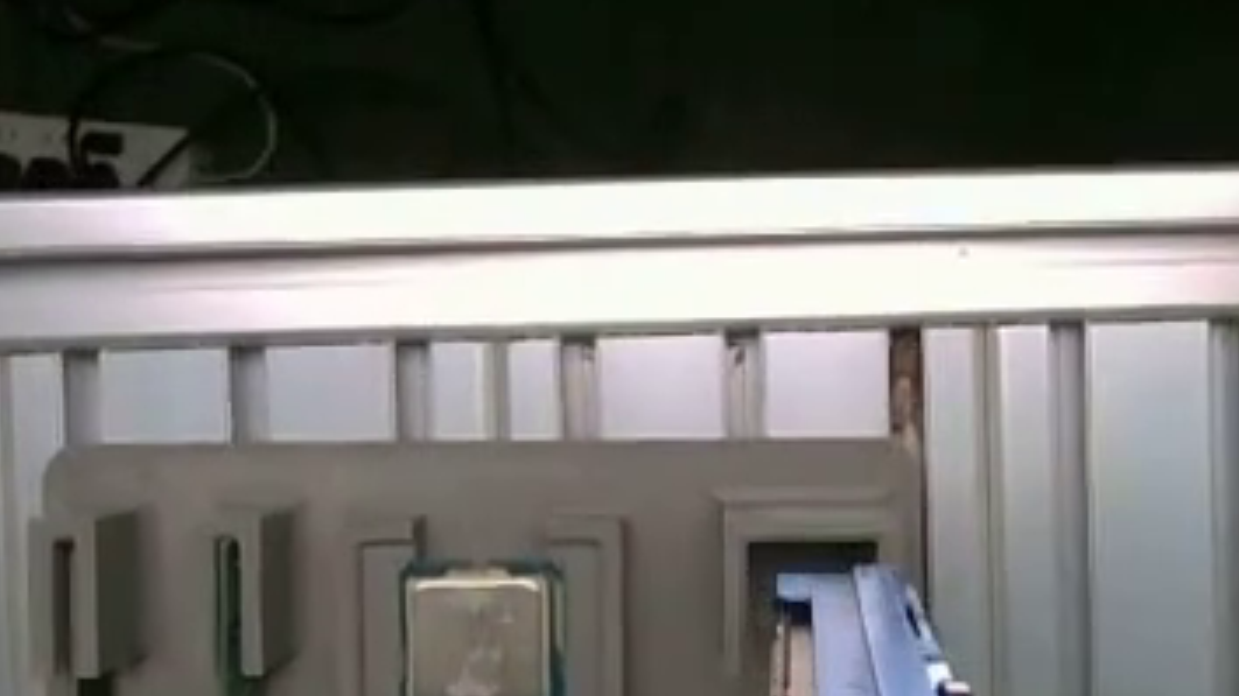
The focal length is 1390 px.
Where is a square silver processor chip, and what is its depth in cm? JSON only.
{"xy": [474, 624], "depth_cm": 31.6}
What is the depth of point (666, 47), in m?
1.162
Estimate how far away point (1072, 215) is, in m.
0.341
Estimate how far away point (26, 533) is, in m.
0.303
